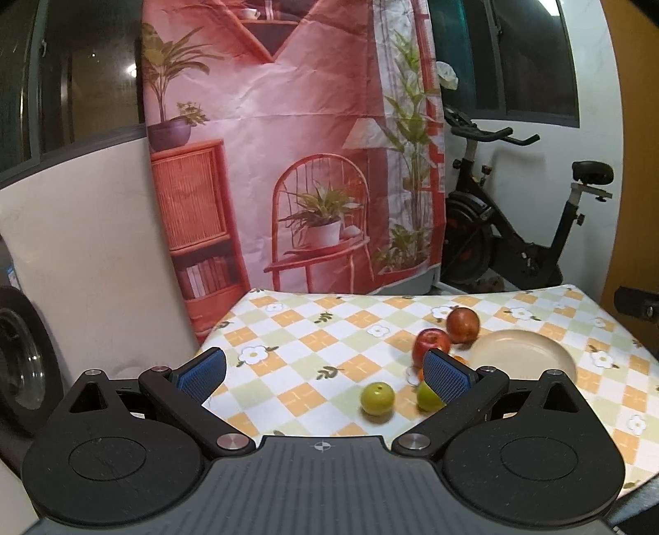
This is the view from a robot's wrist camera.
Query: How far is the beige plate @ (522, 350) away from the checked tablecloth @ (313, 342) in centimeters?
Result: ~38.5 centimeters.
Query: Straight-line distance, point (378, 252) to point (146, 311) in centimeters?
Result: ~97.5 centimeters.
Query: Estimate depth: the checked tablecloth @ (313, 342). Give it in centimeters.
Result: ~56.5 centimeters.
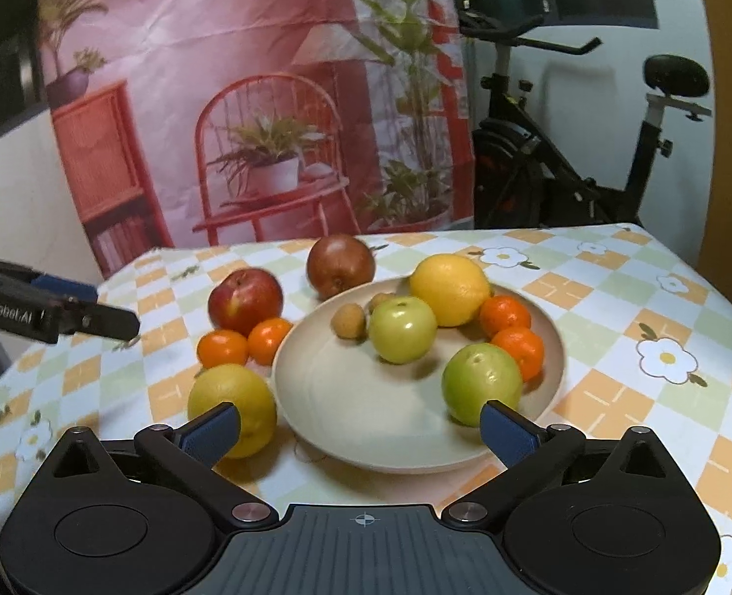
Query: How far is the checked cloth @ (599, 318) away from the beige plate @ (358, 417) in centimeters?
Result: ~21.6 centimeters.
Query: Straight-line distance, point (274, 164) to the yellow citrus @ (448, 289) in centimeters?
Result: ~79.5 centimeters.
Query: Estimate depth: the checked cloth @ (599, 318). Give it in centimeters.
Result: ~26.7 centimeters.
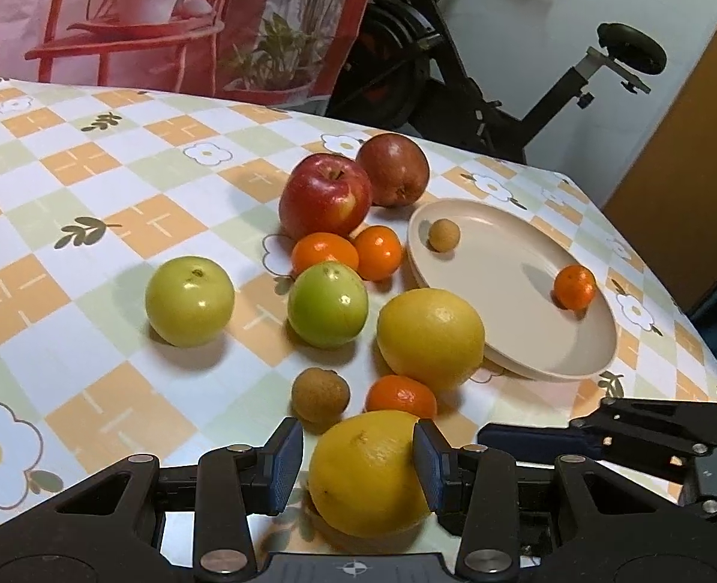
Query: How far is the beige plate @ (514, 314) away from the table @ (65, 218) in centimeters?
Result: ~33.9 centimeters.
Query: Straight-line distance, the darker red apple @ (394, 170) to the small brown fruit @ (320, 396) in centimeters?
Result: ~21.4 centimeters.
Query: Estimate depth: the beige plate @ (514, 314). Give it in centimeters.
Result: ~33.8 centimeters.
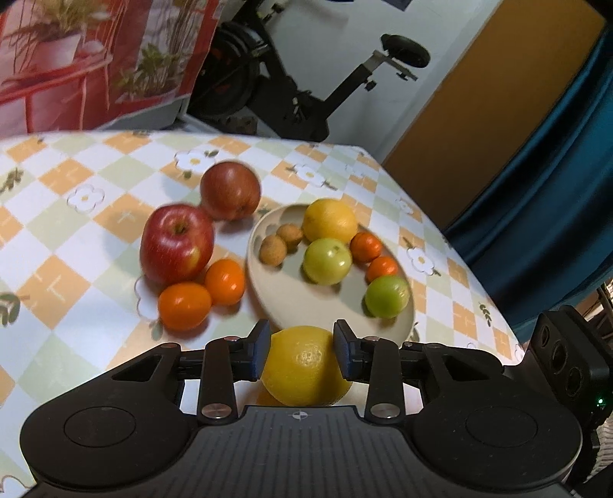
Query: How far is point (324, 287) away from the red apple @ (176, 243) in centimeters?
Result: ~15.9 centimeters.
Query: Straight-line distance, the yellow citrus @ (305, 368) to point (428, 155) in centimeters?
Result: ~84.7 centimeters.
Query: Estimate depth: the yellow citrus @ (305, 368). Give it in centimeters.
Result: ~14.1 centimeters.
